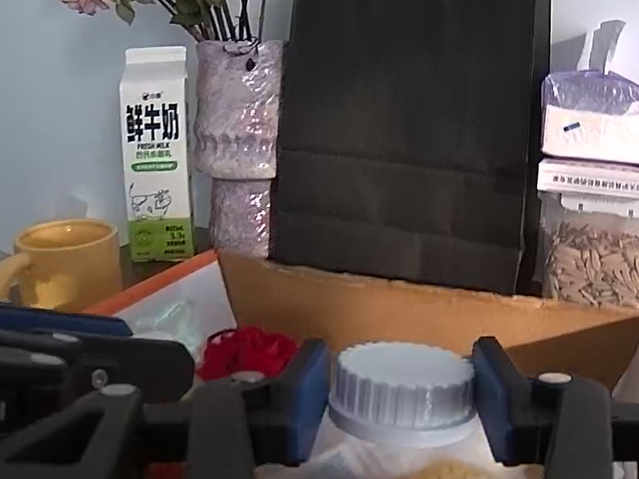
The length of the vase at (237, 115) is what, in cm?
About 14.3 centimeters.
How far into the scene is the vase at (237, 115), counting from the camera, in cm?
It's about 60.0 centimeters away.
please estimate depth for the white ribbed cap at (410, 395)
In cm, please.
It's 12.1 centimeters away.
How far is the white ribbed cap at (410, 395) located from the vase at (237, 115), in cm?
52.7 centimeters
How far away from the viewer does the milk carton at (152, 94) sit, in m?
0.582 meters, roughly.
